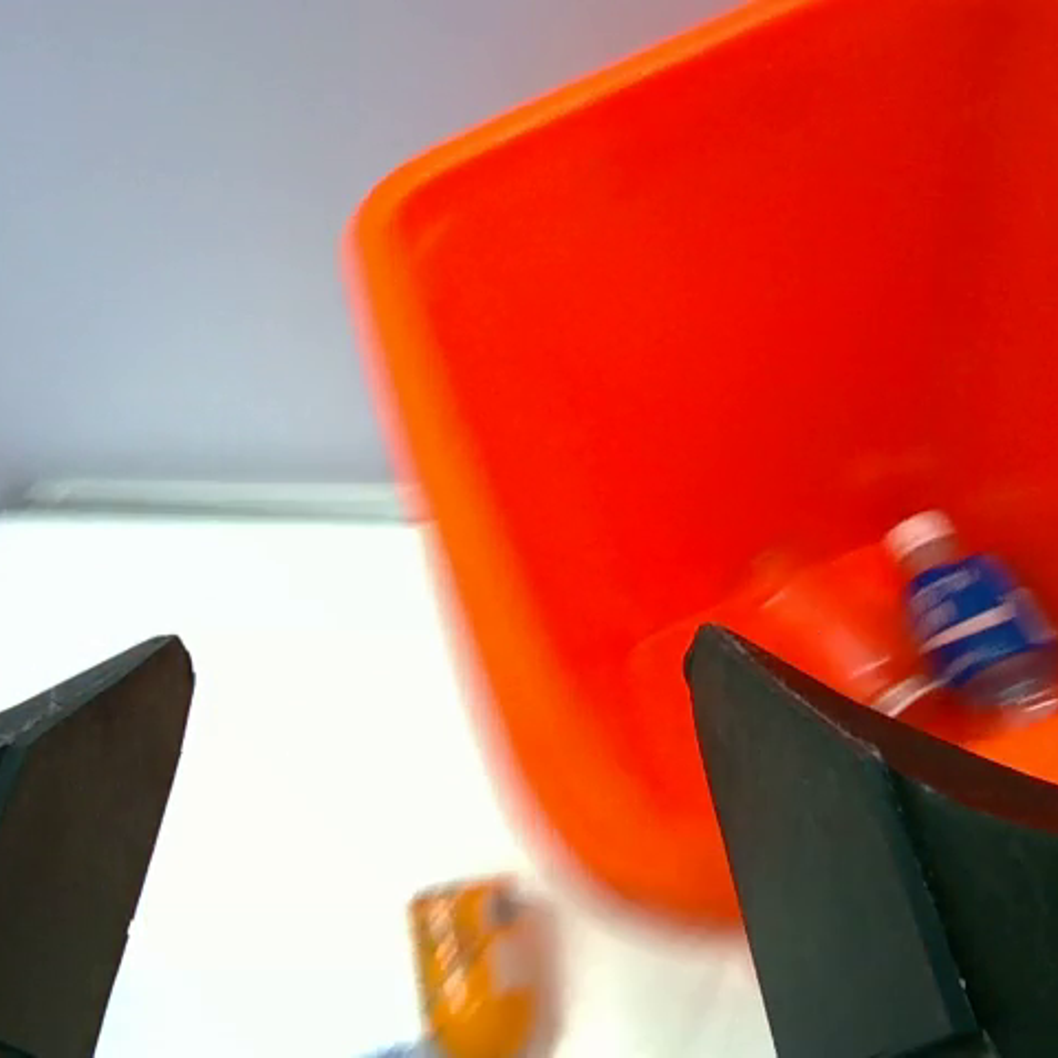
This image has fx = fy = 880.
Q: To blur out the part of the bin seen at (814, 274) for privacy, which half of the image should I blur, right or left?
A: right
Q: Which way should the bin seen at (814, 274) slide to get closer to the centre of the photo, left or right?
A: left
